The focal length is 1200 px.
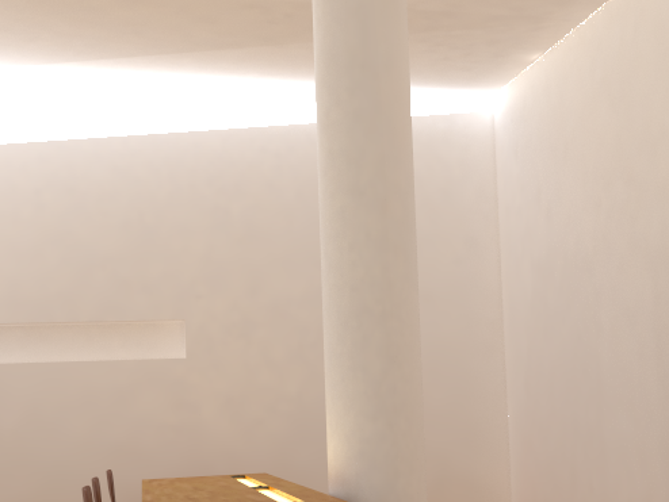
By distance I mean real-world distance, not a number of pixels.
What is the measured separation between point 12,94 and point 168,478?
282 centimetres

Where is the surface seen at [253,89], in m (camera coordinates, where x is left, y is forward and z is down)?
(0.55, 8.52, -1.12)

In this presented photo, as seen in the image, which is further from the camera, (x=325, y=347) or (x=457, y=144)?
(x=457, y=144)

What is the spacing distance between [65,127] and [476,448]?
3.57 m

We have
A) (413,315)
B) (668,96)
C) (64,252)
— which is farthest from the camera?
(64,252)

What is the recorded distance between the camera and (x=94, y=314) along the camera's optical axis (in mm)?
8127

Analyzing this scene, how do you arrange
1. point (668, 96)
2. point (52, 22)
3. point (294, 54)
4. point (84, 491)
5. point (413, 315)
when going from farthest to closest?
point (294, 54)
point (52, 22)
point (668, 96)
point (413, 315)
point (84, 491)

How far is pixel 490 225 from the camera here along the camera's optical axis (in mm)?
8635

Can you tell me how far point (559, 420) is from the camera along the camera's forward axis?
736cm

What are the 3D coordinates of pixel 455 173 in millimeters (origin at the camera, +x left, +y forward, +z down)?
(-875, 8649, -556)

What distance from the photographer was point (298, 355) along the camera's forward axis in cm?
829

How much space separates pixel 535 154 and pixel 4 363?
3769 mm

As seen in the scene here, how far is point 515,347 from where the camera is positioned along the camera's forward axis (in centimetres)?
827

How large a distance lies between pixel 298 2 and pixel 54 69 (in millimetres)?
2019

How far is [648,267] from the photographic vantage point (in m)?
6.04

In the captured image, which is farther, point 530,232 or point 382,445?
point 530,232

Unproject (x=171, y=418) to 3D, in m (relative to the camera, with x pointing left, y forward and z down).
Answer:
(1.08, 8.10, 1.12)

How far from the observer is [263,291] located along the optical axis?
8.32 m

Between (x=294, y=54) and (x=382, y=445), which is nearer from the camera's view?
(x=382, y=445)

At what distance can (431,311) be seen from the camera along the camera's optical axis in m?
8.48

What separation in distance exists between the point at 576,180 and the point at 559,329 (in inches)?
37.6

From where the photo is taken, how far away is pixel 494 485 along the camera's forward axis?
8365 millimetres

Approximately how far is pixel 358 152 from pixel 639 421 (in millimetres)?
2188
